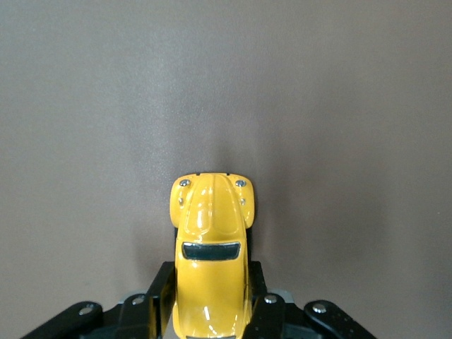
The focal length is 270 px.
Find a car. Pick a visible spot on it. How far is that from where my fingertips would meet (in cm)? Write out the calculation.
Where the fingertips would meet: pixel (211, 276), depth ≈ 16.4 cm
Car: pixel (210, 204), depth ≈ 14.3 cm
Ahead = object depth − fingertip depth = 14.3 − 16.4 = -2.1 cm
Right of the fingertips ≈ 0.1 cm
Down from the fingertips ≈ -4.6 cm
Total distance = √(ahead² + right² + down²) = √((-2.1)² + 0.1² + (-4.6)²) = 5.1 cm
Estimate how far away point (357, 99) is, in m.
0.158
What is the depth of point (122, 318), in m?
0.102
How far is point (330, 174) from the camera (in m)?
0.161
